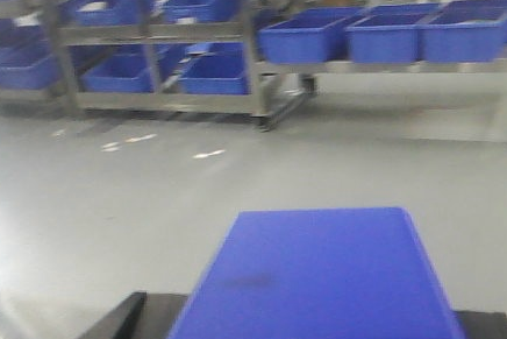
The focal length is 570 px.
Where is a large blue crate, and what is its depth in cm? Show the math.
Location: (385, 40)
Endpoints: (349, 38), (419, 38)
Apparent size = 419 - 349 = 70 px
True size ≈ 32.5 cm
Depth = focal length · true size / apparent size = 570 · 32.5 / 70 = 264.6 cm
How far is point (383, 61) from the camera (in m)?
2.700
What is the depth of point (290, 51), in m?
2.865
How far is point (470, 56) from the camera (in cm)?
252.9
